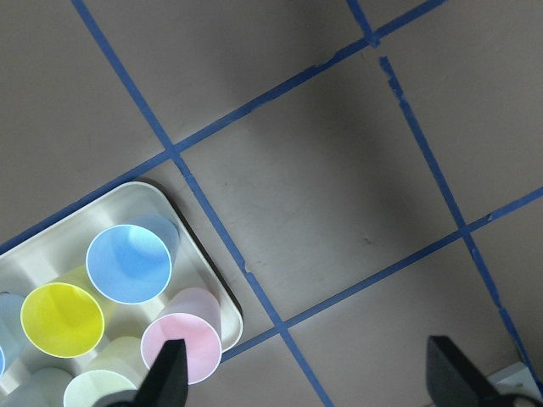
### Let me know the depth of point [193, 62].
371 millimeters

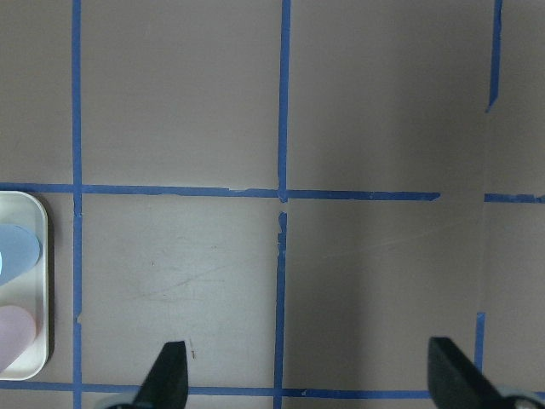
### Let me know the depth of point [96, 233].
465 millimeters

